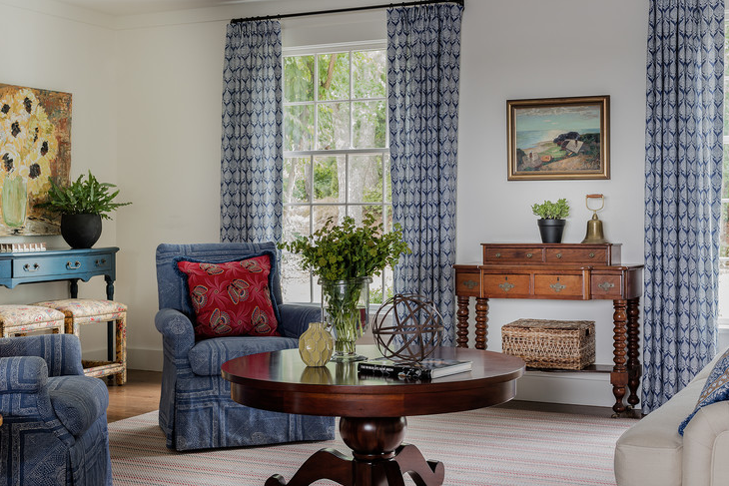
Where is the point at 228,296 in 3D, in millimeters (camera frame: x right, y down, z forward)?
(-717, 284, 4514)

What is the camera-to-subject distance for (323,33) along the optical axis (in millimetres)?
6112

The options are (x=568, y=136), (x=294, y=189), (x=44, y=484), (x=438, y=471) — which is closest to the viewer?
(x=44, y=484)

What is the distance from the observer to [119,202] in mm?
6802

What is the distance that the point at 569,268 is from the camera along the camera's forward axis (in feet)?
16.4

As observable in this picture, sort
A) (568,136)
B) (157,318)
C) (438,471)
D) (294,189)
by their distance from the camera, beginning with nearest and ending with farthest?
(438,471)
(157,318)
(568,136)
(294,189)

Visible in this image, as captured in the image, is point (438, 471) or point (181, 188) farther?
point (181, 188)

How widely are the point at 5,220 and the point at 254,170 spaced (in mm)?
1720

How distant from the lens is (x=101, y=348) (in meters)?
6.61

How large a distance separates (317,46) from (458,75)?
1112 mm

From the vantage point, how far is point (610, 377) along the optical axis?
5053 millimetres

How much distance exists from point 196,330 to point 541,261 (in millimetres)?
2071

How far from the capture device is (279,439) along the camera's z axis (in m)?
4.29

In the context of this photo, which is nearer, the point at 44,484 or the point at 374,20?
the point at 44,484

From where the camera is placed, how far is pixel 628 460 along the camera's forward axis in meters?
2.31

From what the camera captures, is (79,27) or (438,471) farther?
(79,27)

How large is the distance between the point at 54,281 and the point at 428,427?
313 centimetres

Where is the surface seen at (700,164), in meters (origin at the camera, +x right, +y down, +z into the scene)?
(1.94, -0.46, 4.99)

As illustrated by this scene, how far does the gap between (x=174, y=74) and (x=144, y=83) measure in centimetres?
28

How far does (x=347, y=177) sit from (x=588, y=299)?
2.01 meters

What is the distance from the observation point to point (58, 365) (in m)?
3.44

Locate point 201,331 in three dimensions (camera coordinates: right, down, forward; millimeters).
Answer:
(-849, 462, 4461)

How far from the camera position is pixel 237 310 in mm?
4507
